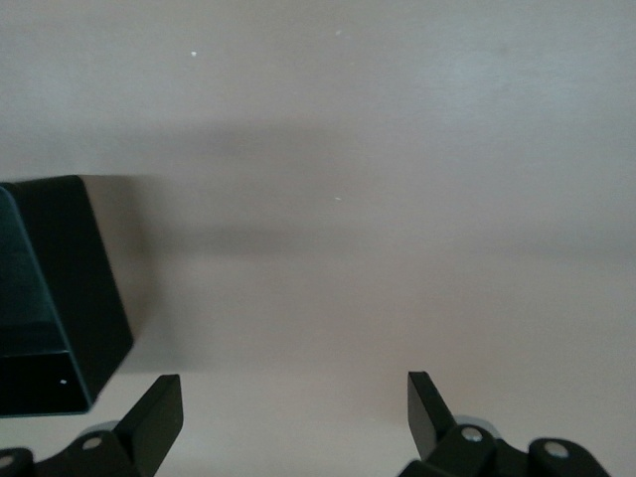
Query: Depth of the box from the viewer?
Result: Estimated at 0.359 meters.
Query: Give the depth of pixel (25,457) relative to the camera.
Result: About 0.098 meters.
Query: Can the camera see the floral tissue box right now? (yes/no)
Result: No.
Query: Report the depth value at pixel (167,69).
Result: 0.371 meters from the camera.
